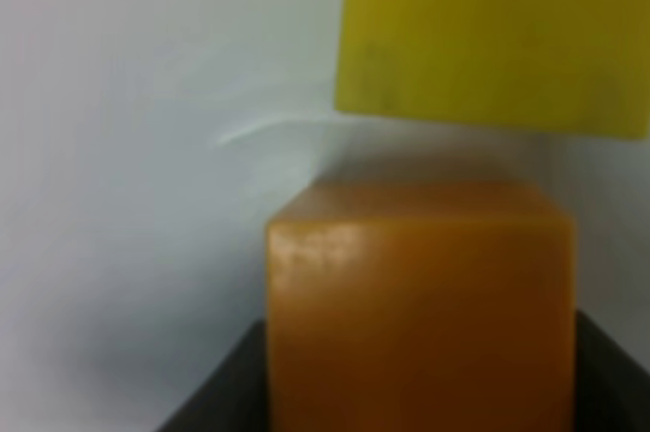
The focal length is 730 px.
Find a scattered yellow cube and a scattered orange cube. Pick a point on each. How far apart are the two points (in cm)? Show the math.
Scattered yellow cube: pixel (511, 0), depth ≈ 9.2 cm
Scattered orange cube: pixel (421, 313), depth ≈ 9.9 cm
Gap across the image ≈ 4.2 cm
Depth gap = 9.9 − 9.2 = 0.7 cm
Distance = √(gap across the image² + depth gap²) = √(4.2² + 0.7²) = 4.3 cm
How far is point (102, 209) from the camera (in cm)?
13.3
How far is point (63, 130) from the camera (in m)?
0.132
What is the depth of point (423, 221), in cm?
9.7
